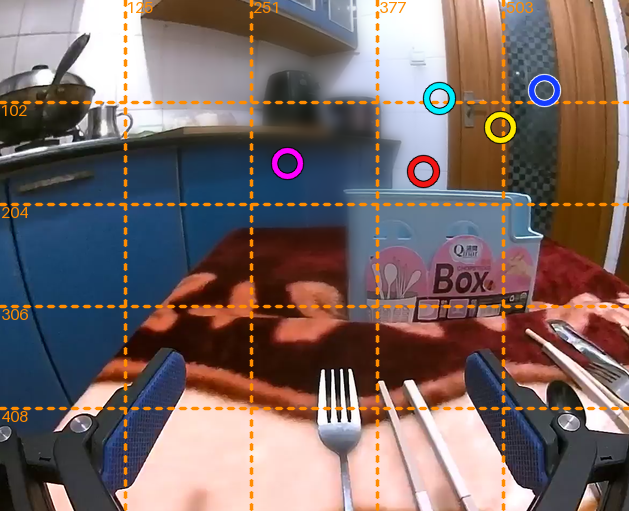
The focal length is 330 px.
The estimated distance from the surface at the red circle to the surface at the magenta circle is 35 inches.
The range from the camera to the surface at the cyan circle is 56 inches.
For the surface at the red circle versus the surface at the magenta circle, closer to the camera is the surface at the magenta circle.
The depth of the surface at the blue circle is 44 inches.
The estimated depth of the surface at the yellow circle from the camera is 51 inches.
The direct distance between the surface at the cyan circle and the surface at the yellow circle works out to 13 inches.
